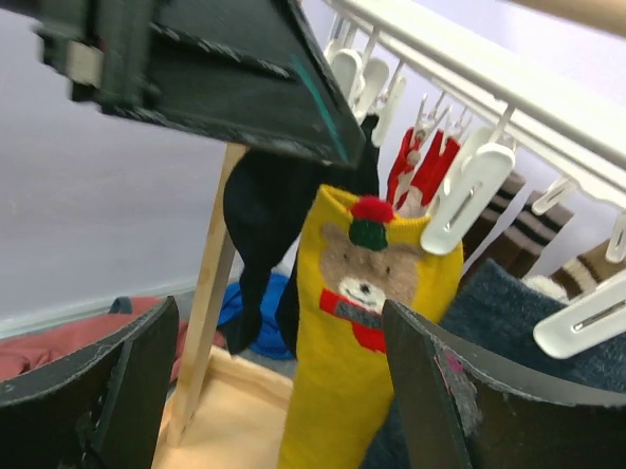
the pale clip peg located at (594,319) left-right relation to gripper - Right.
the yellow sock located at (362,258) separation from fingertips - 7.0 centimetres.
